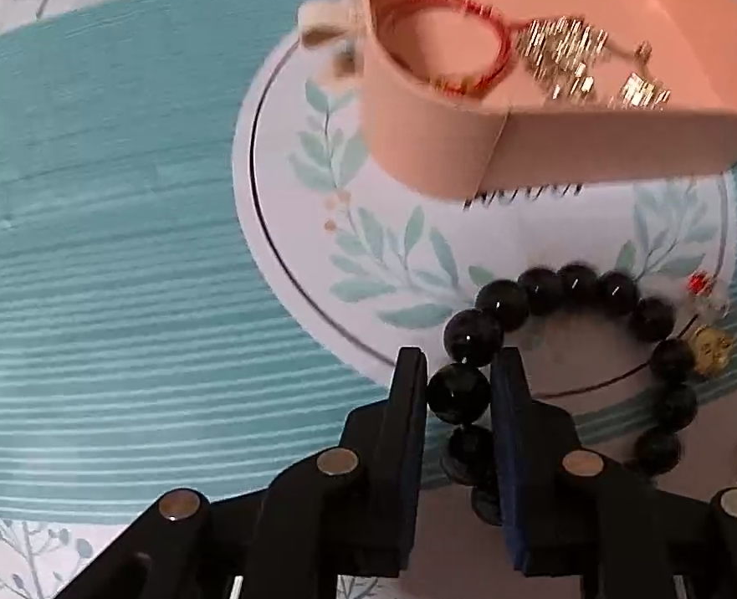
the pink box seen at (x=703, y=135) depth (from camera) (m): 0.15
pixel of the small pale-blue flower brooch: no small pale-blue flower brooch in this image
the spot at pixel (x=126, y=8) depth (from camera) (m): 0.20
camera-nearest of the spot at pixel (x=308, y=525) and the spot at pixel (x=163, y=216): spot at pixel (x=308, y=525)
